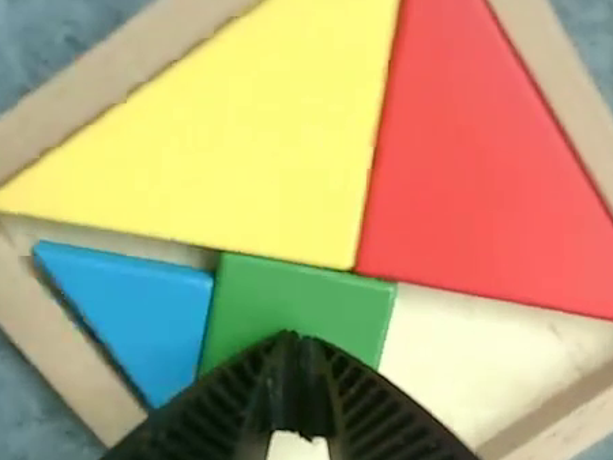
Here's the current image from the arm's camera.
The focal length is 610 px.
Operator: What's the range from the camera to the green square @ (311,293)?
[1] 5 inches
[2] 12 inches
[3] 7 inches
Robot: [1] 5 inches
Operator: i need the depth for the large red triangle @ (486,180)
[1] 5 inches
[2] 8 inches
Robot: [1] 5 inches
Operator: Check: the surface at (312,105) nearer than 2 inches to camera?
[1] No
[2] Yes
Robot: [1] No
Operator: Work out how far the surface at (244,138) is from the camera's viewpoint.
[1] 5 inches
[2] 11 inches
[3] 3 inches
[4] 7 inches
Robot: [1] 5 inches
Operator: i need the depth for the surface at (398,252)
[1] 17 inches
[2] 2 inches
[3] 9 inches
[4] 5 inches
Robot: [4] 5 inches
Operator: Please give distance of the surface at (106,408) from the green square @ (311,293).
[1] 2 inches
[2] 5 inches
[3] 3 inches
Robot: [1] 2 inches
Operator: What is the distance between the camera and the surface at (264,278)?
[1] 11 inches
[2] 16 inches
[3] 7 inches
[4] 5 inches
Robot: [4] 5 inches
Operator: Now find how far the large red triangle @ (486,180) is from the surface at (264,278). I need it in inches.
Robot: 2 inches
